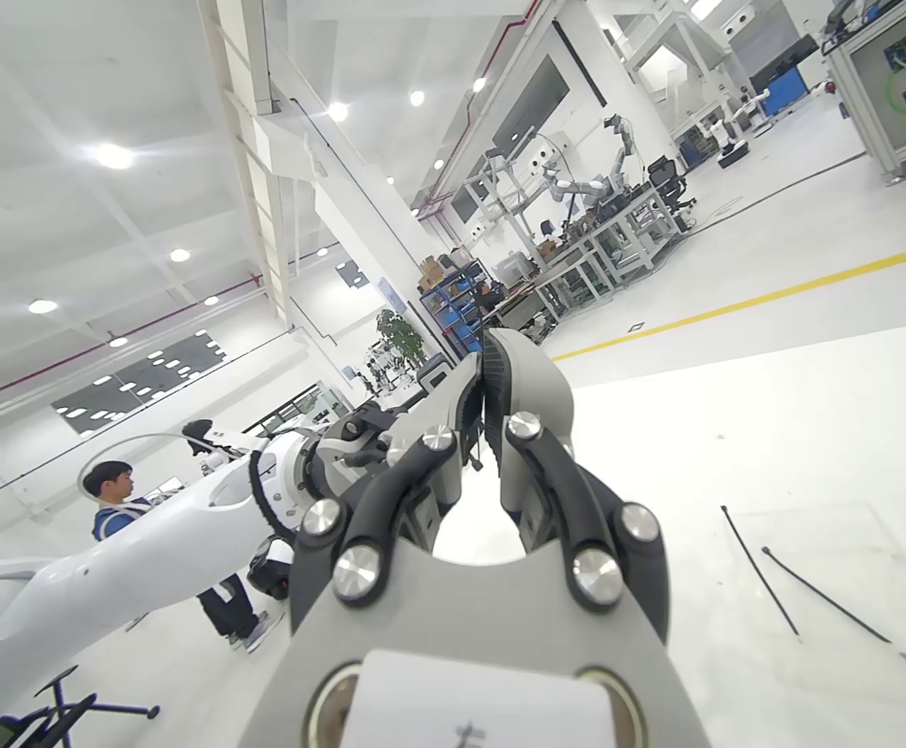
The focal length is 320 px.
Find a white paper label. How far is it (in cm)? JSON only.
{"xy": [410, 700], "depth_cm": 4.8}
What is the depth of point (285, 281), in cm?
584.2
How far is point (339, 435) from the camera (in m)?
0.303
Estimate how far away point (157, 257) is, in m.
4.694
